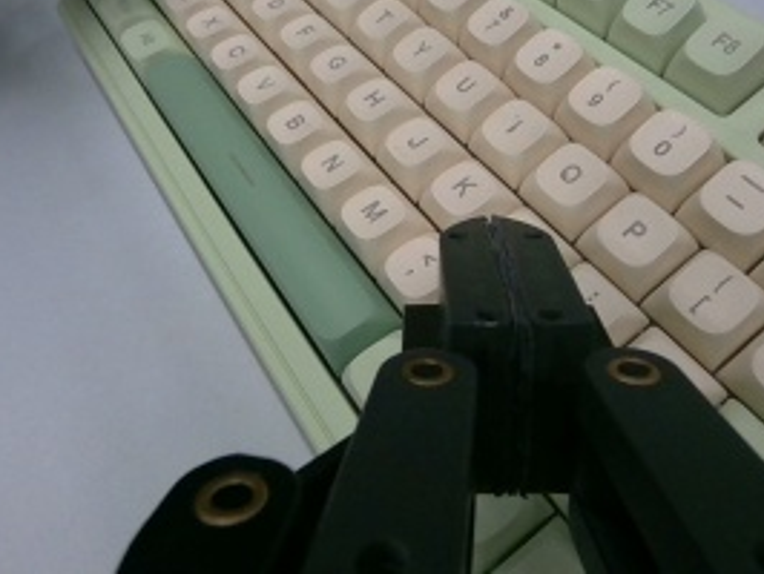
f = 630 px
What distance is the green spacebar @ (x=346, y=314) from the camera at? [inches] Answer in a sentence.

From the viewpoint of this photo, the green spacebar @ (x=346, y=314) is 5.2 in away.

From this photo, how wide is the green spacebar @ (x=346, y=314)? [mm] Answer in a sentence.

The real width of the green spacebar @ (x=346, y=314) is roughly 17 mm.

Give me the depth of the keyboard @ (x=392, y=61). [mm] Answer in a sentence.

The keyboard @ (x=392, y=61) lies at roughly 168 mm from the camera.

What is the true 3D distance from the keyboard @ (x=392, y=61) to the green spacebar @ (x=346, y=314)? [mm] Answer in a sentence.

Going straight from the keyboard @ (x=392, y=61) to the green spacebar @ (x=346, y=314) covers 73 mm.

